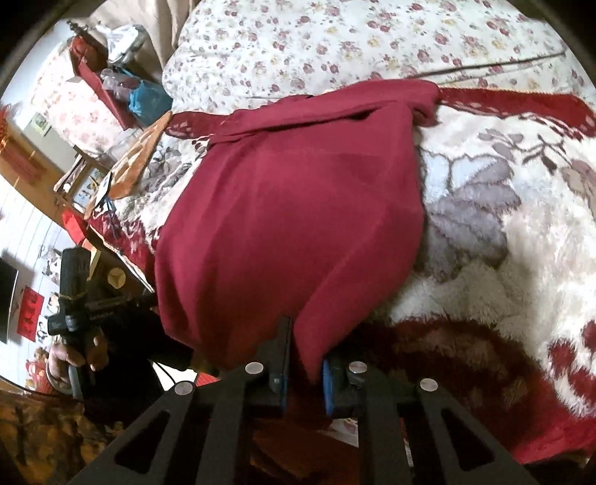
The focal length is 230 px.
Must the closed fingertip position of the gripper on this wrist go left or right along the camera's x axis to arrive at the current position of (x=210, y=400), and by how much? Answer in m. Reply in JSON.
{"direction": "left", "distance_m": 0.031}

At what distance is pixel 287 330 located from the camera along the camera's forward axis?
99 millimetres

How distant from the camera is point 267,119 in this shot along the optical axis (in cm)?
30.3

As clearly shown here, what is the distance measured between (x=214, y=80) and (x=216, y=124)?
17.3 cm

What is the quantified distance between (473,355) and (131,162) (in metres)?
0.825

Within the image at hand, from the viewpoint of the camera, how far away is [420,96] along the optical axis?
0.640 feet

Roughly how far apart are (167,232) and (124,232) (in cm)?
34.7

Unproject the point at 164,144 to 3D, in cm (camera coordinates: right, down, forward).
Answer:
(-41.1, -36.6, 53.8)

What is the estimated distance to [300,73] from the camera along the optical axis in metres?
0.391

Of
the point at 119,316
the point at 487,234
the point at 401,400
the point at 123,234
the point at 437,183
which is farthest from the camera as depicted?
the point at 123,234

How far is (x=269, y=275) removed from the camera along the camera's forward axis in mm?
175

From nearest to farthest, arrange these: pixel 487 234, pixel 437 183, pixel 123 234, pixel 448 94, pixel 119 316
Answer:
1. pixel 487 234
2. pixel 437 183
3. pixel 119 316
4. pixel 448 94
5. pixel 123 234

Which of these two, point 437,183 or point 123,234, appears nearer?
point 437,183

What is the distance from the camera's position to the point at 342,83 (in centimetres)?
36.9

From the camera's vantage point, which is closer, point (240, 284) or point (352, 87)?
point (240, 284)

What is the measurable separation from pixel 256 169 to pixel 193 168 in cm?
23.0

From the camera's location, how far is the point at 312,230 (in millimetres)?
169

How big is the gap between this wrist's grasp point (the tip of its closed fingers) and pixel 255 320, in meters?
0.057

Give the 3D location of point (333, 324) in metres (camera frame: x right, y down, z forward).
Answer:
(0.014, 0.025, 0.093)

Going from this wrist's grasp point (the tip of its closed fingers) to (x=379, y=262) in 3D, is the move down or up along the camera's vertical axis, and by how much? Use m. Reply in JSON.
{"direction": "up", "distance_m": 0.038}

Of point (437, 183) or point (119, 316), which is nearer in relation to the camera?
point (437, 183)

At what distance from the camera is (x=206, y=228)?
0.773 feet

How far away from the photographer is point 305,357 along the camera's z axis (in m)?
0.088

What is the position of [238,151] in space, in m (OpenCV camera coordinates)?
(-0.090, -0.166, 0.299)

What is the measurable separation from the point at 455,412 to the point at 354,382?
0.123 feet

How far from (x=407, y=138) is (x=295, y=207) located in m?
0.117

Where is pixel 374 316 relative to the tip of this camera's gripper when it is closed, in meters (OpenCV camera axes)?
(0.048, -0.003, 0.012)
